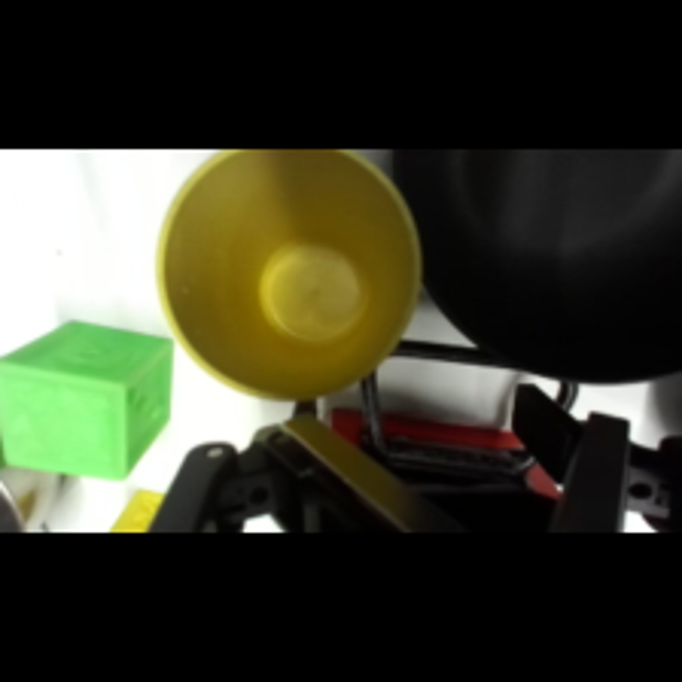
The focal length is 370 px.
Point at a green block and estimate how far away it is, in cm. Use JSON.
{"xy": [89, 400], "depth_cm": 16.7}
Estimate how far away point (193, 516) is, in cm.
7.8
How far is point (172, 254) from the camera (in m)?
0.125
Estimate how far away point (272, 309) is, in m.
0.195
